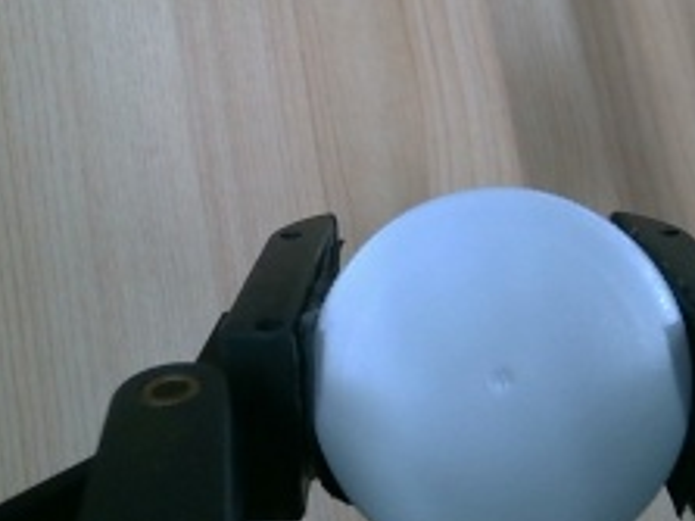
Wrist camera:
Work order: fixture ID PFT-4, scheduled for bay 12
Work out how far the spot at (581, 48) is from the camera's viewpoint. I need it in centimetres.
15.2 cm.

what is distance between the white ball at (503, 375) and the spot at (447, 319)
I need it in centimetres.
0.8 cm.

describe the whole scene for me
The camera looks toward a light wood-grain surface. In the lower part of the view, a pale, rounded object with a small mark on its face sits between the black fingers of a gripper. Nothing else is on the visible part of the surface.

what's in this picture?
A smooth, round, pale bluish-white object sits between two black gripper fingers, with a light wood-grain surface behind it.

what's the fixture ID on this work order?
The fixture ID is PFT-4.

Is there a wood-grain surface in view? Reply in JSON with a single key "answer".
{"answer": "yes"}

